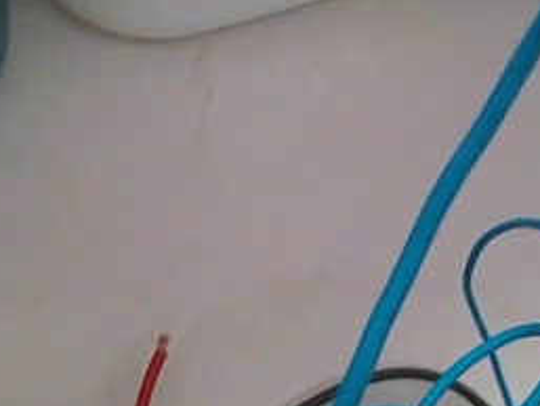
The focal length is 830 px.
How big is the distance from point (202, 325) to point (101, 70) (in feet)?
0.338

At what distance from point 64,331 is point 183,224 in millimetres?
49

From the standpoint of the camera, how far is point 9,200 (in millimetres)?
243

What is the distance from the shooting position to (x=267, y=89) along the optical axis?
0.289 m

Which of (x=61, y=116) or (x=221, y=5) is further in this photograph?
(x=221, y=5)

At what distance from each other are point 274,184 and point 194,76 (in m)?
0.053

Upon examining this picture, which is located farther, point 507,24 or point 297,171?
point 507,24

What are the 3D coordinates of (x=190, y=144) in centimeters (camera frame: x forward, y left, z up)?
(26.7, 2.6, 1.9)

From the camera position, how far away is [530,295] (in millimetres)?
250

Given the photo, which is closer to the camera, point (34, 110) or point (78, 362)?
point (78, 362)

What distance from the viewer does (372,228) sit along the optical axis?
257 millimetres

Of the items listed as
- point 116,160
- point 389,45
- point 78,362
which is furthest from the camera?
point 389,45

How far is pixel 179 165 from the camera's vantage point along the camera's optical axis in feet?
0.856

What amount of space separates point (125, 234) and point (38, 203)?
0.091 ft

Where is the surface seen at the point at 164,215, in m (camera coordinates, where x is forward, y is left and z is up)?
(0.248, 0.031, -0.004)

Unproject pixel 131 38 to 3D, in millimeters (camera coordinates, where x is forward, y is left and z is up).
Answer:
(293, 49, 58)

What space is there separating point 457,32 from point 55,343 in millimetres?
197

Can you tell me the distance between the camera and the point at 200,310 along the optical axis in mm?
230

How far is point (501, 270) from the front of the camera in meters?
0.254

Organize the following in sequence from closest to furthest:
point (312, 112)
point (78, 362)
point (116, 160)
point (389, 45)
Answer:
1. point (78, 362)
2. point (116, 160)
3. point (312, 112)
4. point (389, 45)

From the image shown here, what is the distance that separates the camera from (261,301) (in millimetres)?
234

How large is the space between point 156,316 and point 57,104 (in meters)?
0.086

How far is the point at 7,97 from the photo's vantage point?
0.268 m
